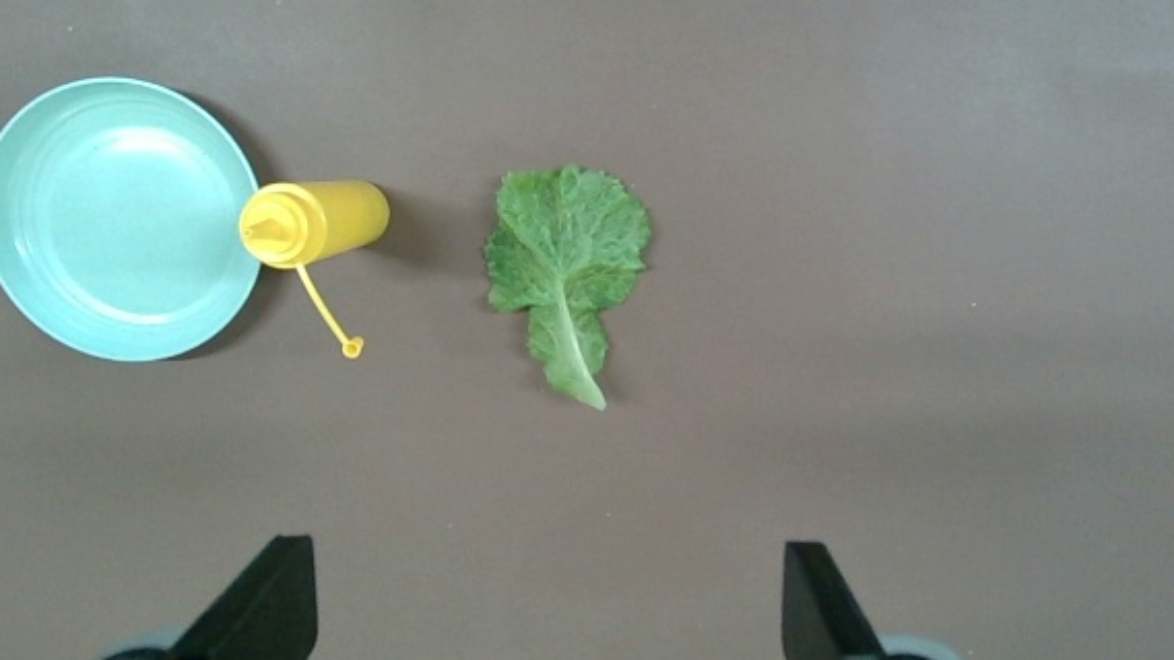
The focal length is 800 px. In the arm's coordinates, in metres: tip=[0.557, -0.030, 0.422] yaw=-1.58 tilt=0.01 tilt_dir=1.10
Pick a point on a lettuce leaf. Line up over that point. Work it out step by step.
Lettuce leaf: at (566, 246)
Where the gripper would land: (592, 288)
Gap right in the picture ≈ -0.017 m
Gap up in the picture ≈ 0.031 m
Picture right, in the arm's axes = (cos(yaw), sin(yaw)) = (cos(-1.58), sin(-1.58)) = (-0.009, -1.000)
Picture up, in the arm's axes = (-sin(yaw), cos(yaw)) = (1.000, -0.009)
Move = gap right × picture right + gap up × picture up = -0.017 × (-0.009, -1.000) + 0.031 × (1.000, -0.009) = (0.031, 0.017) m
New position = tip + move = (0.557, -0.030) + (0.031, 0.017) = (0.588, -0.013) m
Distance to move = √(0.031² + 0.017²) = 0.035 m
Lined up before the move (within 0.02 m)? 0.035 ≥ 0.02, so no
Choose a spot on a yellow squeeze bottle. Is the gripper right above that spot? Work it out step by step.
Yellow squeeze bottle: at (296, 225)
Where the gripper would land: (592, 288)
Gap right in the picture ≈ -0.156 m
Gap up in the picture ≈ 0.056 m
Picture right, in the arm's axes = (cos(yaw), sin(yaw)) = (cos(-1.58), sin(-1.58)) = (-0.009, -1.000)
Picture up, in the arm's axes = (-sin(yaw), cos(yaw)) = (1.000, -0.009)
Move = gap right × picture right + gap up × picture up = -0.156 × (-0.009, -1.000) + 0.056 × (1.000, -0.009) = (0.057, 0.155) m
New position = tip + move = (0.557, -0.030) + (0.057, 0.155) = (0.614, 0.125) m
Distance to move = √(0.057² + 0.155²) = 0.165 m
Lined up (within 0.02 m)? 0.165 ≥ 0.02, so no
